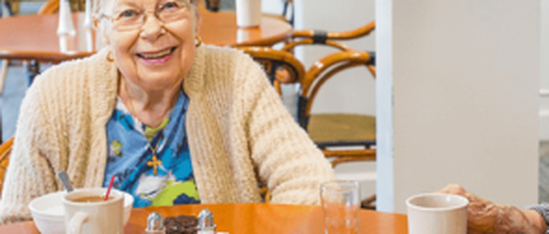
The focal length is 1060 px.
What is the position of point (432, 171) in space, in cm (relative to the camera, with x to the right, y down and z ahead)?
(40, 14, 266)

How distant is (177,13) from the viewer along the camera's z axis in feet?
6.98

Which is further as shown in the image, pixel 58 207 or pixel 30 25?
pixel 30 25

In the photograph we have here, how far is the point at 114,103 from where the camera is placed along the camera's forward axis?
2133 mm

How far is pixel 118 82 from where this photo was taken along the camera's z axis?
2.16 m

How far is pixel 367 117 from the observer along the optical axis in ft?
11.8

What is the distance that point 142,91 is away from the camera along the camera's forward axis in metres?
2.16

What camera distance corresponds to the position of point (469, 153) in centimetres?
265

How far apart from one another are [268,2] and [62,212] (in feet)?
17.7

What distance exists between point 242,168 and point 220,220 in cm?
37

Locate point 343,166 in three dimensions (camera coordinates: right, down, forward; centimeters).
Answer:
(27, 19, 409)

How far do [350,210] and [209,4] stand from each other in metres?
4.29

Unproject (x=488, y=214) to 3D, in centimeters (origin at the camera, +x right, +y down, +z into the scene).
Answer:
(34, 15, 163)

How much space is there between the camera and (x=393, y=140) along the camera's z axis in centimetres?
261

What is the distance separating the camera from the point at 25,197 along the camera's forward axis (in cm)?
202

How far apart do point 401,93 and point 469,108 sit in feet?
0.60

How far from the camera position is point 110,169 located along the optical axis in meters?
2.11

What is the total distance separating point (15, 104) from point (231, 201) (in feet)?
14.5

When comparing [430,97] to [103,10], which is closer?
[103,10]

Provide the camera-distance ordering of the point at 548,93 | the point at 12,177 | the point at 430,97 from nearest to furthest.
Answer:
the point at 12,177 → the point at 430,97 → the point at 548,93

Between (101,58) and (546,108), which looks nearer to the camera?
(101,58)

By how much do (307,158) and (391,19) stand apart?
0.59 metres

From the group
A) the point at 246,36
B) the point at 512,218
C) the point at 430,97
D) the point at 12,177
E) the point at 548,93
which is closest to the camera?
the point at 512,218
